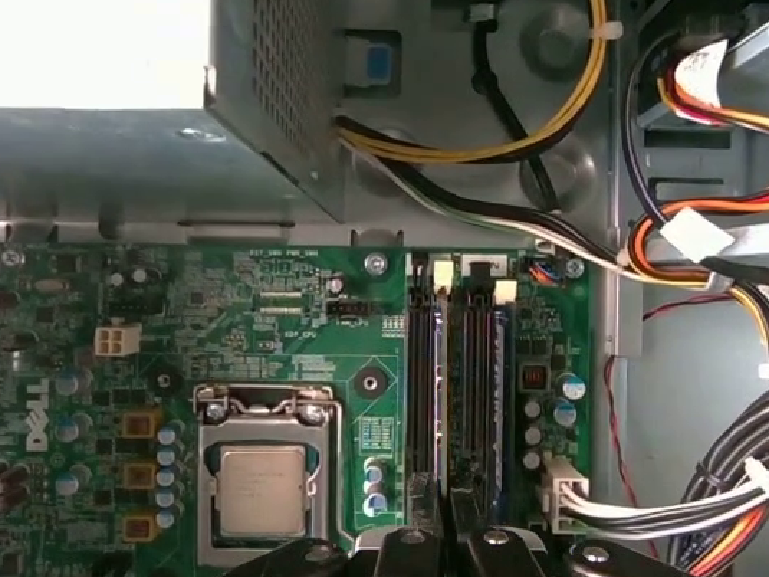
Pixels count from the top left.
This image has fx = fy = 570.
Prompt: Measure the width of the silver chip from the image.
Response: About 31 mm, judging by the image.

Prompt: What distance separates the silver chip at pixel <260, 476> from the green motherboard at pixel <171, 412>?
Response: Somewhere around 40 mm.

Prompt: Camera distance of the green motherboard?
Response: Looks like 205 mm.

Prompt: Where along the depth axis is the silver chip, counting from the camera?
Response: 201 mm.

